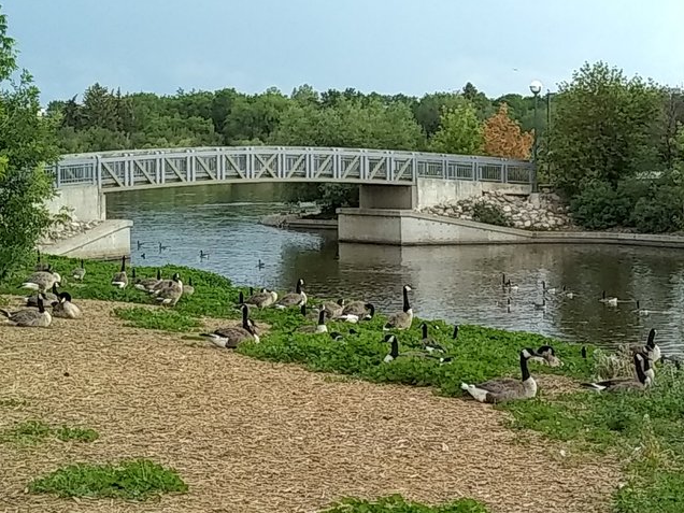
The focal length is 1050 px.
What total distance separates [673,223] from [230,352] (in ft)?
140

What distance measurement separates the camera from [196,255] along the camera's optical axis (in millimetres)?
46687

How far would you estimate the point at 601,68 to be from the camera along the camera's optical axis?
61557mm

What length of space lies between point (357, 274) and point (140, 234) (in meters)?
18.1

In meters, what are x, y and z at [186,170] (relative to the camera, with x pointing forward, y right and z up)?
(52.87, -7.82, 4.33)

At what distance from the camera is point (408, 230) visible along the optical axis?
56.0 meters

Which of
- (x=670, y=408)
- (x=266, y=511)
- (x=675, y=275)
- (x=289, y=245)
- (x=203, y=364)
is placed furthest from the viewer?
(x=289, y=245)

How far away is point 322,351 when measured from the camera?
15454mm

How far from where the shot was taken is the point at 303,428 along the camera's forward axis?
1097 cm

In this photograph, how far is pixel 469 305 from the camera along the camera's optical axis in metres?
34.0

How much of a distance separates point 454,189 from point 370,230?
228 inches

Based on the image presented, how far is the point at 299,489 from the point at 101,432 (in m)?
2.56

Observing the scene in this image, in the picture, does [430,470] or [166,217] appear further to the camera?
[166,217]

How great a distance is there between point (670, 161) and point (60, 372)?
1985 inches

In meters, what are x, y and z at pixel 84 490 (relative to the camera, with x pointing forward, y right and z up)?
(8.17, -2.00, -1.82)

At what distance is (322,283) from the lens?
40.3 m

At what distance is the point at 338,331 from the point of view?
18548 millimetres

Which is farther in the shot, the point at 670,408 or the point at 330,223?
the point at 330,223

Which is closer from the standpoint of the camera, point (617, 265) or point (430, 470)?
point (430, 470)

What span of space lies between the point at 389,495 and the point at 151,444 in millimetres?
2609

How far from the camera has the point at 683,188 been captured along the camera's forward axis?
53561 mm

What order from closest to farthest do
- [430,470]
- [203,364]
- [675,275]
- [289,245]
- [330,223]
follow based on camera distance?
[430,470], [203,364], [675,275], [289,245], [330,223]

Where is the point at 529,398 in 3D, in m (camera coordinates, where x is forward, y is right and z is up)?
(13.13, 2.35, -1.77)
